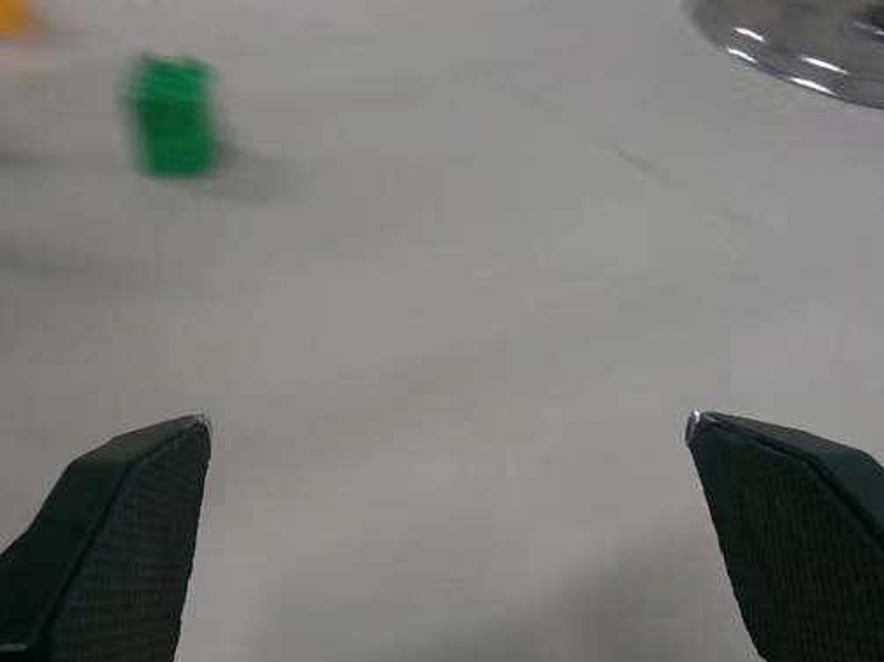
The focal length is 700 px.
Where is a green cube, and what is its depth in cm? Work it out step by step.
Pixel: (169, 88)
Opposite edges: (165, 59), (177, 176)
Apparent size = √((177 - 165)² + (176 - 59)²) = 118 px
Real size ≈ 4.8 cm
Distance = focal length × real size / apparent size = 700 × 4.8 / 118 = 28.5 cm
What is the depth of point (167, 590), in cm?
8.1
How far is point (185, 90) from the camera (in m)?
0.279
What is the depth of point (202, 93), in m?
0.280
